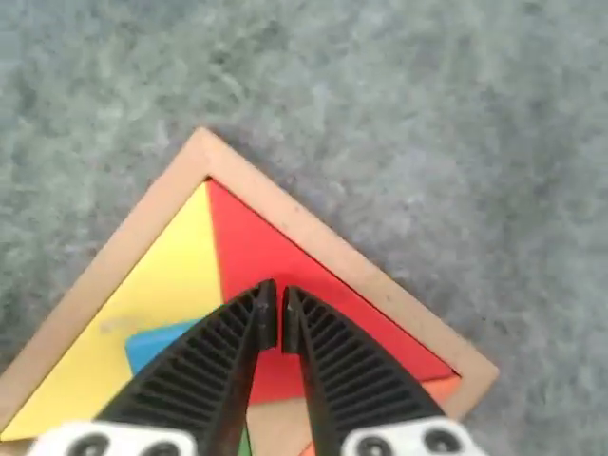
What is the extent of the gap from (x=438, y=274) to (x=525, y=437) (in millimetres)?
76

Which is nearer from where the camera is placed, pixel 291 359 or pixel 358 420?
pixel 358 420

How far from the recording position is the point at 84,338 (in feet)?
0.444

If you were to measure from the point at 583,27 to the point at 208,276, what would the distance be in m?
0.151

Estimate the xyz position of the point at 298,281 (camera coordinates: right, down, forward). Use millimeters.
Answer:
(0, 19, 139)

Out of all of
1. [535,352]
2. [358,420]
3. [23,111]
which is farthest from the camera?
[535,352]

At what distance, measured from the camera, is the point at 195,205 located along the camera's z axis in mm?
132

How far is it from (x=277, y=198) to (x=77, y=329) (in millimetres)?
74

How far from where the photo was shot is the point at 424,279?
0.152 meters

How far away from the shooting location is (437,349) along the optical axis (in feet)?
0.483

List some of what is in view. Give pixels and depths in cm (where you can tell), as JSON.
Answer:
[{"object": "wooden tray", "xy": [324, 249], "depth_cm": 13.8}, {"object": "small light blue triangle", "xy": [157, 347]}, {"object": "big yellow triangle", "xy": [161, 286], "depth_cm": 13.5}, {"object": "red triangle", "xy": [275, 247], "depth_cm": 13.7}]

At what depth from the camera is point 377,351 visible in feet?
0.324

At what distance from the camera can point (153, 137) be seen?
0.135 m

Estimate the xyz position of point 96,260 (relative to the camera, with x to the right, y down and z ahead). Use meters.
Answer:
(-0.062, 0.011, 0.132)

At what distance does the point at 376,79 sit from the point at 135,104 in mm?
76

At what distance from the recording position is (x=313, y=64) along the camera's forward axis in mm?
137

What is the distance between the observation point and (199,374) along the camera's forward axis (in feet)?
0.302
